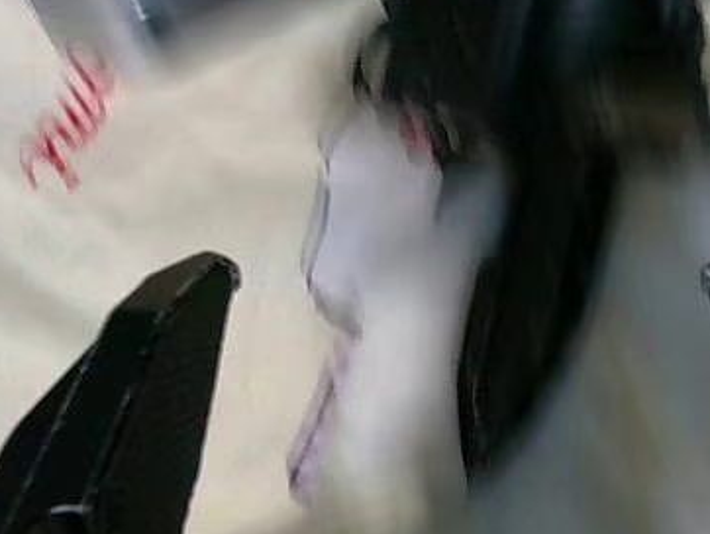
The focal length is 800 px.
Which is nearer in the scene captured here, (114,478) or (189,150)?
(114,478)

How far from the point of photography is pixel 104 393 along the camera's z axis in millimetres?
80

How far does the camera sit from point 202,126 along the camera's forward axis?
308 millimetres

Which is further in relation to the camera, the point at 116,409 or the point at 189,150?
the point at 189,150

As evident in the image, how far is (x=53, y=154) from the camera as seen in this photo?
340 mm

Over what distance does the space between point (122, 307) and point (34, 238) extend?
270 mm

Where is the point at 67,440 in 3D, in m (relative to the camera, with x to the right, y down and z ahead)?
(-0.026, 0.016, 0.076)

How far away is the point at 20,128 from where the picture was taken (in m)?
0.35

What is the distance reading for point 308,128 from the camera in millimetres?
285

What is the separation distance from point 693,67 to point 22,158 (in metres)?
0.29

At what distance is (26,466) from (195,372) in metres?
0.02

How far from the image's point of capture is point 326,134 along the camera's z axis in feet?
0.93

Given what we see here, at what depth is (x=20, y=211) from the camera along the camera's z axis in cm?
34.1

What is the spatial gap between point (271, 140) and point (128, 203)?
0.233 ft

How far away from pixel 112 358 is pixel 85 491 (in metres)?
0.02

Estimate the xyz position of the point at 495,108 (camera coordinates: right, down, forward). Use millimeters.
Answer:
(24, -27, 133)

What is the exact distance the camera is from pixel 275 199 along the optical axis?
291 mm

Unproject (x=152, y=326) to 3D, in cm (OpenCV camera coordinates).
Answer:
(-2.1, 0.6, 8.5)

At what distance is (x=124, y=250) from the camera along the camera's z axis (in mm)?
324

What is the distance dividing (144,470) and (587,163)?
3.63 inches
